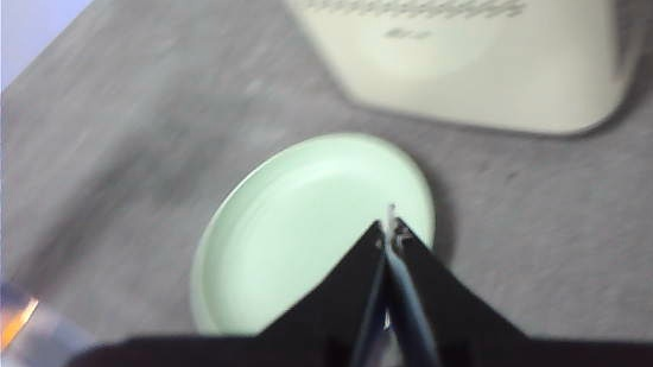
Q: With pixel columns counted from the left edge, is the toaster's column minus the centre column negative or positive?
A: positive
Q: If the toaster were nudged away from the picture's centre line, which way would it travel, right or left?
A: right
